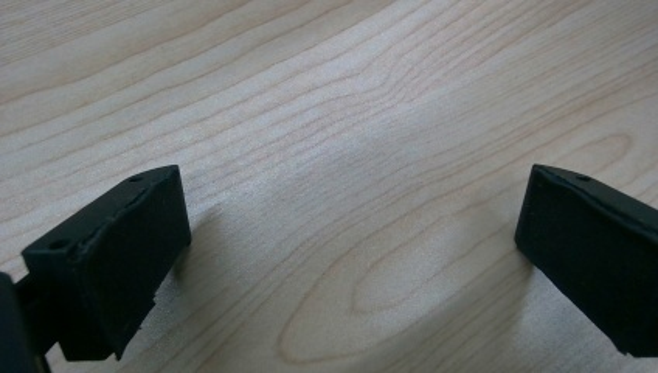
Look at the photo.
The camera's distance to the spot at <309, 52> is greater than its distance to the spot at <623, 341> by 2.3 in.
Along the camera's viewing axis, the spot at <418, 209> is 3.9 in out.
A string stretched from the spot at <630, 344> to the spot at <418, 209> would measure 2.1 in.
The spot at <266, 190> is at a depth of 4.0 in.
